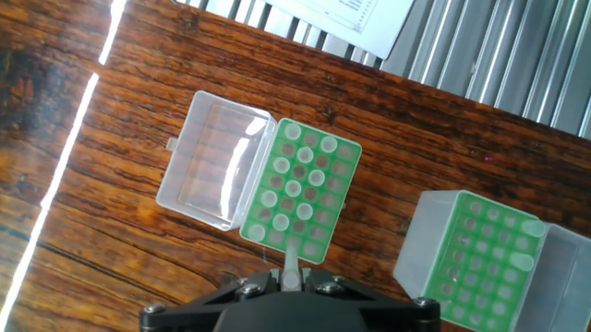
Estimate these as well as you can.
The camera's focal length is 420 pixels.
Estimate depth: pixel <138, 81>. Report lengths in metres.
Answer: Around 0.543 metres
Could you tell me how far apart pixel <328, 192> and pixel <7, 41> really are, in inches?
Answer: Around 18.4 inches
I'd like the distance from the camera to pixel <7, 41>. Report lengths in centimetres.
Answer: Around 54.2 centimetres
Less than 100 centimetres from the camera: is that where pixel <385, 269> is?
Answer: Yep
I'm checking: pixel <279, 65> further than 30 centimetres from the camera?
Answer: Yep
